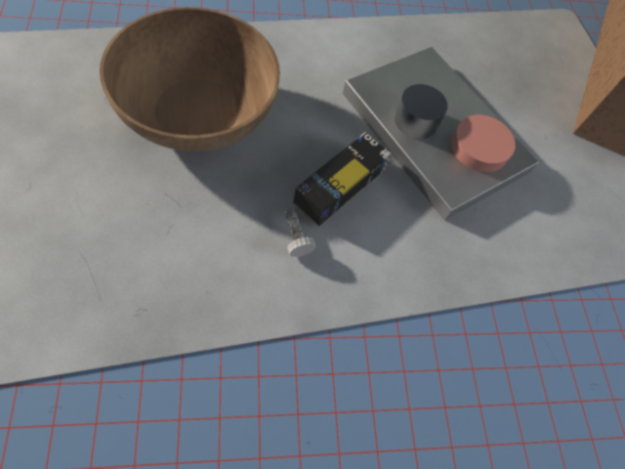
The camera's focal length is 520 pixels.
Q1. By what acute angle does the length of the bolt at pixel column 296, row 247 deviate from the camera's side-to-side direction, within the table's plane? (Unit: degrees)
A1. 73 degrees

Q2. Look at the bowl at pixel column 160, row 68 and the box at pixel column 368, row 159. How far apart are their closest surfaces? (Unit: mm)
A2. 38 mm

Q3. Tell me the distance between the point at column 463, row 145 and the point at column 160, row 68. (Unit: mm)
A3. 184 mm

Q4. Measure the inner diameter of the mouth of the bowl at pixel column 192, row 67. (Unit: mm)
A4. 91 mm

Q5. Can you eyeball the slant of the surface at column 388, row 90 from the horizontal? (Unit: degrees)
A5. 0 degrees

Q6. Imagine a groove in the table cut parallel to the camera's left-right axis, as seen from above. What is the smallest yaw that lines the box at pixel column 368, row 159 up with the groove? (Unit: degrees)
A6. 46 degrees

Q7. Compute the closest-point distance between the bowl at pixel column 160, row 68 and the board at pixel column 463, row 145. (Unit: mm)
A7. 49 mm

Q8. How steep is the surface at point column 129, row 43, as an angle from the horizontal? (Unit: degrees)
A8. 75 degrees

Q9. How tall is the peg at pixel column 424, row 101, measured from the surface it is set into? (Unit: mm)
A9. 17 mm

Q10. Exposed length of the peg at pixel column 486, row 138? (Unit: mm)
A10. 9 mm

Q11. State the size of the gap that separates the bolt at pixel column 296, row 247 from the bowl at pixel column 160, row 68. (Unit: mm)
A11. 45 mm

